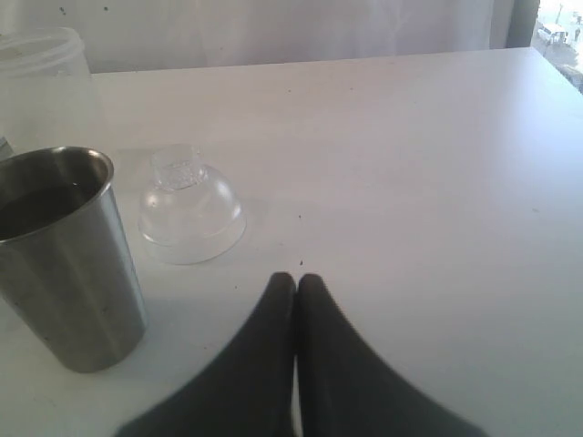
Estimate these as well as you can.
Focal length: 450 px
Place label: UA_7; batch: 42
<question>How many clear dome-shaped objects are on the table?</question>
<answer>There is one clear dome-shaped object on the table.</answer>
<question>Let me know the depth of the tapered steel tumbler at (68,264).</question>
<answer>23.4 centimetres.</answer>
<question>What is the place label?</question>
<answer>The place label is UA_7.</answer>
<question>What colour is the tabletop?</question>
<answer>Off-white</answer>
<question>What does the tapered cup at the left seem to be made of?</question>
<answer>It seems to be made of shiny metal, like stainless steel.</answer>
